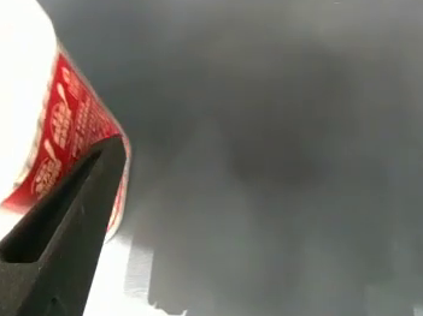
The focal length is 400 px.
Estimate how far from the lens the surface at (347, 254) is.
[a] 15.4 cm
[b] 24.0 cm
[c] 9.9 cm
a
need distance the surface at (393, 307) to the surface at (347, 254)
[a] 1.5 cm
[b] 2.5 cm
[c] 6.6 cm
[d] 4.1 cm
b
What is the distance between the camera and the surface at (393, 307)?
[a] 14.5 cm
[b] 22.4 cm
a
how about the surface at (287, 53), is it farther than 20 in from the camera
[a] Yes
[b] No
b
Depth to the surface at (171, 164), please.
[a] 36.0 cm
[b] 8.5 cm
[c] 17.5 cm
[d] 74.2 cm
c
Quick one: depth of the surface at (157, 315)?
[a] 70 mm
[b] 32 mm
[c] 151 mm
c
